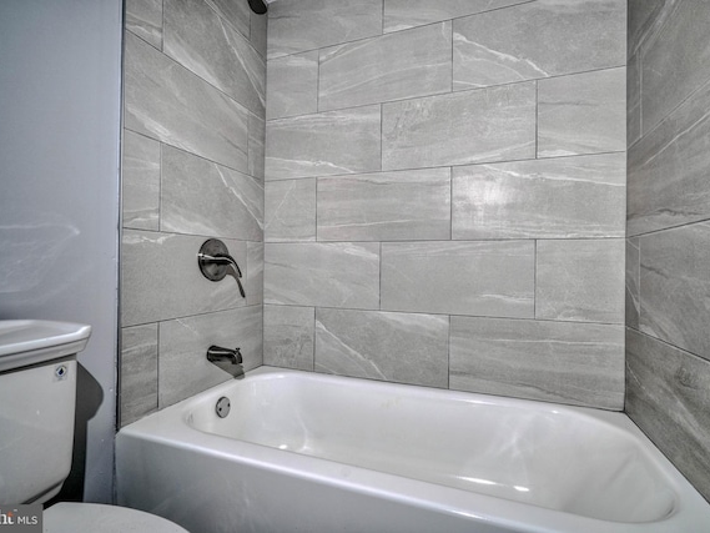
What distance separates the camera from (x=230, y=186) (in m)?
1.62

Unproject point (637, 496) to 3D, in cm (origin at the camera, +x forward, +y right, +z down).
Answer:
(98, 76, 62)

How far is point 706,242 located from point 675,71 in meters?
0.50

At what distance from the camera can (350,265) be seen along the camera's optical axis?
1689 millimetres

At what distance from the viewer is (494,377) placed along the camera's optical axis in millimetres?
1470

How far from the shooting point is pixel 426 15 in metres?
1.56

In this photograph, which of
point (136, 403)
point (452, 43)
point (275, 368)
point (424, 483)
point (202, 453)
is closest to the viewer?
point (424, 483)

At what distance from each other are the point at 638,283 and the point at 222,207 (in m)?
1.59

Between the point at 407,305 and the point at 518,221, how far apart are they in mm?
565

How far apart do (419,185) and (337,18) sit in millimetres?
919

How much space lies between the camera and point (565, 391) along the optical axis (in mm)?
1384

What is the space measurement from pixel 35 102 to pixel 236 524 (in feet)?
4.08

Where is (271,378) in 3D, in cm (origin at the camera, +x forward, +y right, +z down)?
(170, -39, 53)

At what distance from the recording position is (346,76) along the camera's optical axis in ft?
5.60

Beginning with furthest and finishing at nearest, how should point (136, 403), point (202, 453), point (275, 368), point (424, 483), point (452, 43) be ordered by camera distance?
point (275, 368) > point (452, 43) > point (136, 403) > point (202, 453) > point (424, 483)

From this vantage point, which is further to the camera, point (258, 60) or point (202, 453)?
point (258, 60)

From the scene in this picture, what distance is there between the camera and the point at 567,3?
1.37 metres

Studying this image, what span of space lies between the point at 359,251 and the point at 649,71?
117 cm

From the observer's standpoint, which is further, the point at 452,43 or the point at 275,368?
the point at 275,368

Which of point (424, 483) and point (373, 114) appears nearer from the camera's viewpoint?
point (424, 483)

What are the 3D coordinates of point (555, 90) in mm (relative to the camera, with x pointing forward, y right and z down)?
(1380, 766, -670)

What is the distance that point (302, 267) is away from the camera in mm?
1782

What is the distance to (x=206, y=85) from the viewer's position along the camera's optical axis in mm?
1494
